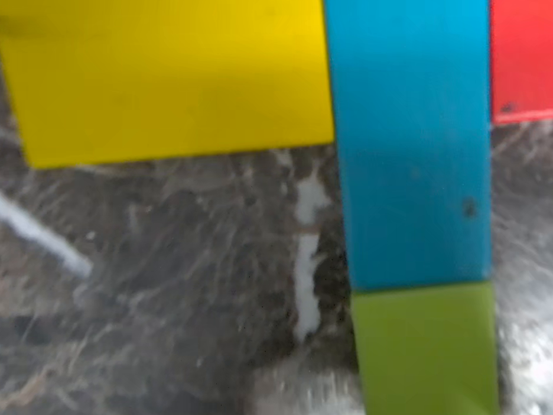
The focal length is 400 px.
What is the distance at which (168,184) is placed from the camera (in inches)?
4.03

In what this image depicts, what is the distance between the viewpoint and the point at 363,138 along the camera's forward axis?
0.074 meters

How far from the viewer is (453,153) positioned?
7.1 centimetres

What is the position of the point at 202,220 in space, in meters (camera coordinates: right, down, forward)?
(-0.016, 0.003, 0.102)

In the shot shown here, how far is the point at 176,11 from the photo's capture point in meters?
0.080

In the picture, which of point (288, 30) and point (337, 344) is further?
point (337, 344)

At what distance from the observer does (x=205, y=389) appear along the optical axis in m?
0.111

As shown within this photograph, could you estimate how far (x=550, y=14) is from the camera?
6.2cm

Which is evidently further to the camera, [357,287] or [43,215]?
[43,215]

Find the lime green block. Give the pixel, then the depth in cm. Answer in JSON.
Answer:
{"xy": [427, 404], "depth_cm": 8.1}

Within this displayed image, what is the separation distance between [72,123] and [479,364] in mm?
93

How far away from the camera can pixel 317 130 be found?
77 millimetres

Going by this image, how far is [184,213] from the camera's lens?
10.3 centimetres

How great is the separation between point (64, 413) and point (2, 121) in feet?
0.234

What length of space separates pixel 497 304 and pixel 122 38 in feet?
0.311

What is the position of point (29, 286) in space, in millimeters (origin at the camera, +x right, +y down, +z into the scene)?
(-58, 19, 116)

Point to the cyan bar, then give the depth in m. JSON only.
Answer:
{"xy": [403, 86], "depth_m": 0.071}

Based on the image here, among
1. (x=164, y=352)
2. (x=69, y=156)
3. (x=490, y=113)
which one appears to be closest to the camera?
(x=490, y=113)

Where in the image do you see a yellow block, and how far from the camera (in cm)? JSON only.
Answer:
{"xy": [163, 60], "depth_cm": 8.2}
